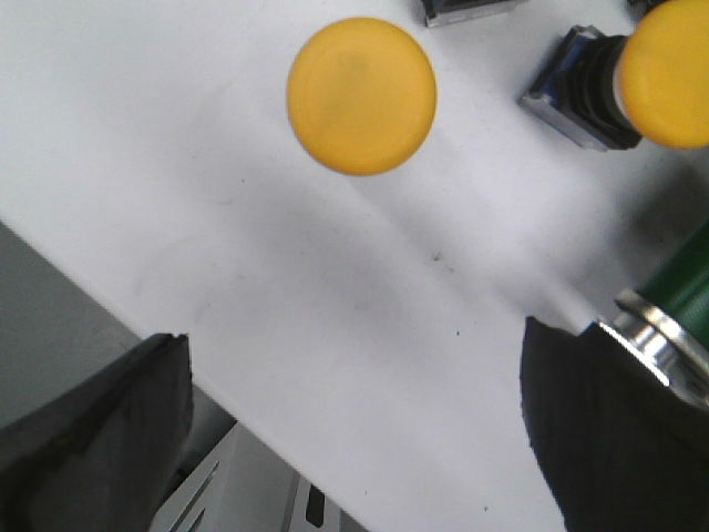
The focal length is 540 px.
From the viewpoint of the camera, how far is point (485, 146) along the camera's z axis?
217mm

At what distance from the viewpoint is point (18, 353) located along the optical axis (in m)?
0.969

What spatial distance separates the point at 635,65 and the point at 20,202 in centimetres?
21.6

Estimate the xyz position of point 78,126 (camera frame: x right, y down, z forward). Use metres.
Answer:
(-0.106, -0.044, 0.210)

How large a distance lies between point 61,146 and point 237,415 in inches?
5.03

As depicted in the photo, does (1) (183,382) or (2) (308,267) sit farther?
(2) (308,267)

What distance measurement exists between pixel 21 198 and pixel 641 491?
0.732 ft

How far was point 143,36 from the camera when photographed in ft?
0.674

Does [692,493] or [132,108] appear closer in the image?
[692,493]

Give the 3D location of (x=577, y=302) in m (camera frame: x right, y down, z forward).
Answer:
(0.093, 0.024, 0.229)

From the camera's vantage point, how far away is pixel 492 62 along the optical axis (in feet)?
0.695

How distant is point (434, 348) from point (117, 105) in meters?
0.158

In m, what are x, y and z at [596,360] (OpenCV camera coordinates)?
(0.042, 0.020, 0.096)

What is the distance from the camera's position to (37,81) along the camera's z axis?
206 mm

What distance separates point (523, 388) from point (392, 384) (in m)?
0.119

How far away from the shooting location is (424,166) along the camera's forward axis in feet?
0.713

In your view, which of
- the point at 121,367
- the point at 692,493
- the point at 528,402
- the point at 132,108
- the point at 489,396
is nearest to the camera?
the point at 692,493

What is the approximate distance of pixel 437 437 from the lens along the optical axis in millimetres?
238

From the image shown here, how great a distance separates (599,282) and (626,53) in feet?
0.364

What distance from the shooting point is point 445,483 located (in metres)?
0.242

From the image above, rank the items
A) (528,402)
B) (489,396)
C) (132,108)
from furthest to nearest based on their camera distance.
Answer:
1. (489,396)
2. (132,108)
3. (528,402)

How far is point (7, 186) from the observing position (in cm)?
21.2

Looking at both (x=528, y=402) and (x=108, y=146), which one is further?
(x=108, y=146)
